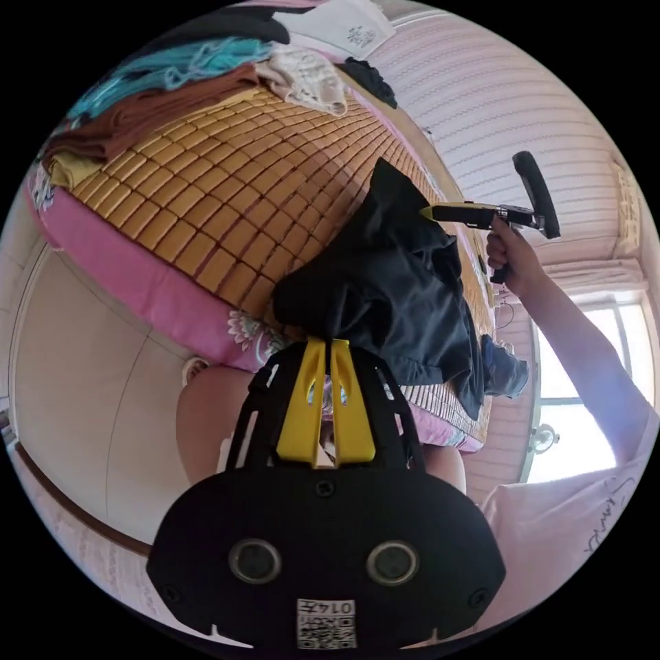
Is the dark garment @ (505, 357) less than 1700 mm away from where the picture was taken?

yes

